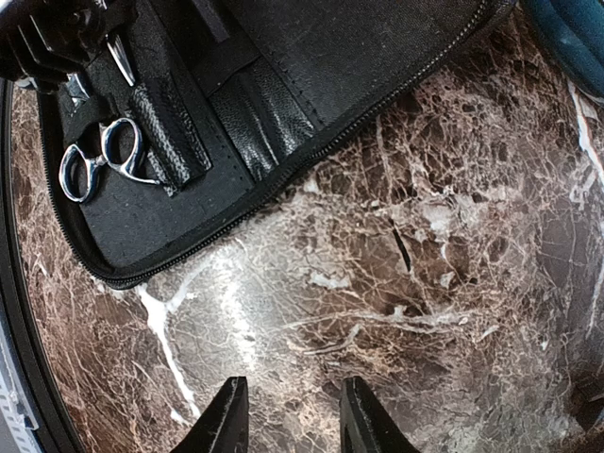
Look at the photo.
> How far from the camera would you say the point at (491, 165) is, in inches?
4.4 in
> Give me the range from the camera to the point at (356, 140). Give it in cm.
12.2 cm
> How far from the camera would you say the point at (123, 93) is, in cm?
13.7 cm
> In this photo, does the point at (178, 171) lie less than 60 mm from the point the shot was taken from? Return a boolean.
false
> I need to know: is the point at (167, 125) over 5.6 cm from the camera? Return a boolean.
true
